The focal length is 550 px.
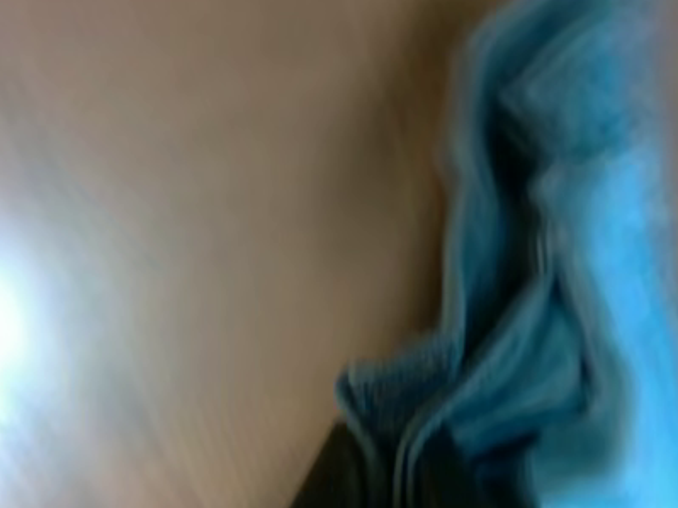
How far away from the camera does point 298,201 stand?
31.1cm

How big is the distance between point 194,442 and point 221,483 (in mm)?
30

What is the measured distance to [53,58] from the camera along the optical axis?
268mm

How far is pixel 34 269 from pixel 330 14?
0.199m

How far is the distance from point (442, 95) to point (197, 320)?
7.56 inches

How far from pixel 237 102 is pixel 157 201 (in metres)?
0.065

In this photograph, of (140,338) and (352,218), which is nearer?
(140,338)

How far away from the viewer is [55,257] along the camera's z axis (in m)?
0.279

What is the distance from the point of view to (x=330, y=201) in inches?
12.48

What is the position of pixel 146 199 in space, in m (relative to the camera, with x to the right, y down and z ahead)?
(-0.096, -0.027, 0.288)

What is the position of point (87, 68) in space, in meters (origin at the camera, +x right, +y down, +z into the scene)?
(-0.118, -0.088, 0.273)

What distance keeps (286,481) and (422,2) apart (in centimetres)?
29.3

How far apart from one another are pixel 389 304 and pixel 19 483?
212mm

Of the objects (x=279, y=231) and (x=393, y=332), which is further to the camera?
(x=393, y=332)

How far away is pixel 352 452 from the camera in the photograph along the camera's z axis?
0.258 feet

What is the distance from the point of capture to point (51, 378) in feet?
0.936

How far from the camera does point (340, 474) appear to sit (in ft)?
0.237

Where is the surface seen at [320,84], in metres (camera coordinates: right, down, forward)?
(-0.010, -0.094, 0.307)

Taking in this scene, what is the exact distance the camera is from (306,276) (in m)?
0.318

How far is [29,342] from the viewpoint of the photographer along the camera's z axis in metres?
0.280

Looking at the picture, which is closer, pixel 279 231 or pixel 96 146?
pixel 96 146
